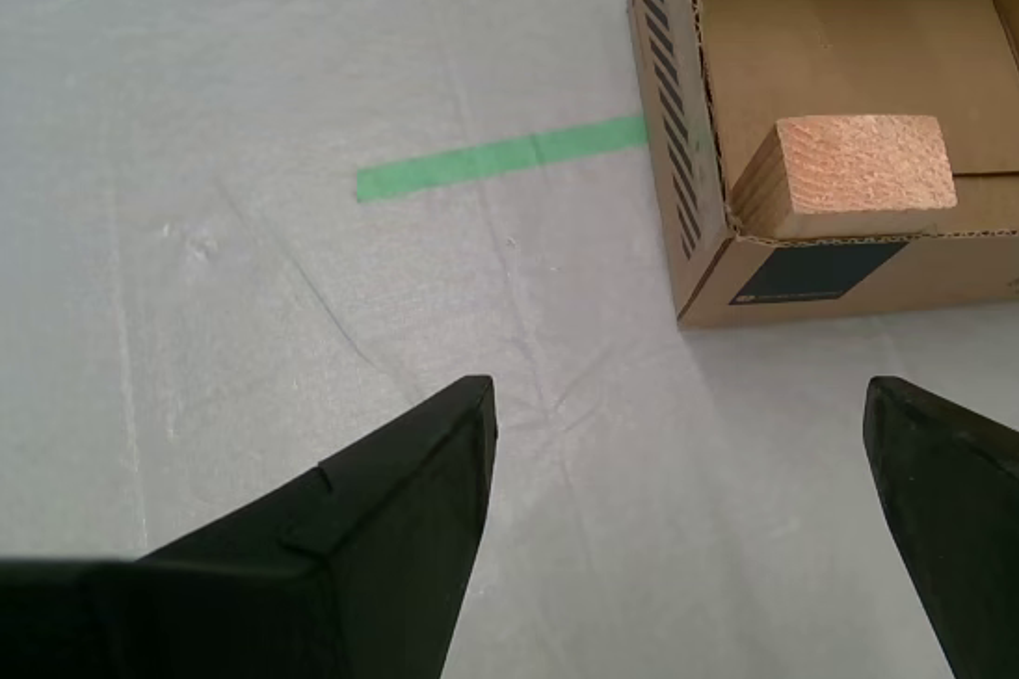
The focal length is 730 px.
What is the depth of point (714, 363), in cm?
30.4
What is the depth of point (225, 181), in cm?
30.9
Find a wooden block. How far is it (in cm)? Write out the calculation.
Location: (869, 173)
Edge pixels: (845, 116), (845, 235)
Size in pixels = 235 − 116 = 119 px
Physical size ≈ 4.0 cm
Distance from the camera = focal length × physical size / size in pixels = 730 × 4.0 / 119 = 24.5 cm
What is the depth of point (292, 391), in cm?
28.3
